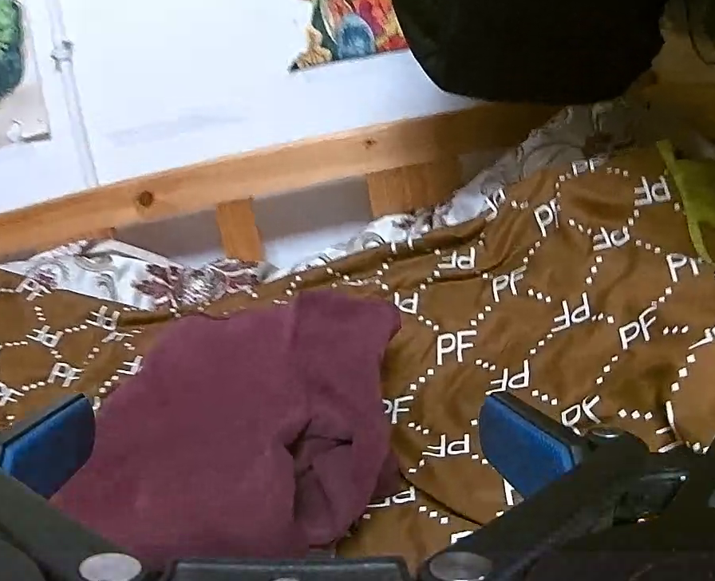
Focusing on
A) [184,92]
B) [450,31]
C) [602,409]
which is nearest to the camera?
[602,409]

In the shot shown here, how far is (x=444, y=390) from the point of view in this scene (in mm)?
450

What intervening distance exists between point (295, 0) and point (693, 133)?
507mm

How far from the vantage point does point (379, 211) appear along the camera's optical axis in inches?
28.59

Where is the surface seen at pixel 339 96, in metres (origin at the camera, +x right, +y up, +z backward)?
(-0.020, 0.249, -0.744)

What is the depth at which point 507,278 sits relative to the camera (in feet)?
1.644

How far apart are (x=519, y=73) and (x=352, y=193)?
313 millimetres

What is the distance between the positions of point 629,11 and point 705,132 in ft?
0.697

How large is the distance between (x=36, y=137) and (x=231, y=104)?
0.937 feet

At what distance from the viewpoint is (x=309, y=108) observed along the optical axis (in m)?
0.745

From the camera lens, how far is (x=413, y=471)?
1.250 feet

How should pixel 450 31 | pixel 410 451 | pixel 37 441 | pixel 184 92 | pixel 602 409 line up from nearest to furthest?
pixel 37 441
pixel 602 409
pixel 410 451
pixel 450 31
pixel 184 92

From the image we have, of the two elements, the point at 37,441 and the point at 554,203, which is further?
the point at 554,203

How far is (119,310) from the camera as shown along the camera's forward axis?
63.4 centimetres

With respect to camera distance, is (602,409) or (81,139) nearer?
(602,409)

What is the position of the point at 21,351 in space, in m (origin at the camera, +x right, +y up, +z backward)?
(-0.352, -0.070, -0.558)

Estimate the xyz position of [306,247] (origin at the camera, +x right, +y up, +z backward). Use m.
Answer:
(-0.065, 0.055, -0.755)

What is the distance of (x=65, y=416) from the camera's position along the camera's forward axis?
10.7 cm

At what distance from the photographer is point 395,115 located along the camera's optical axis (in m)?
0.754

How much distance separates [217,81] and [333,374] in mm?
503

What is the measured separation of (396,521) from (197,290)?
422mm

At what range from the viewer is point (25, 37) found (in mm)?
682

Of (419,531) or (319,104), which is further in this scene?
(319,104)
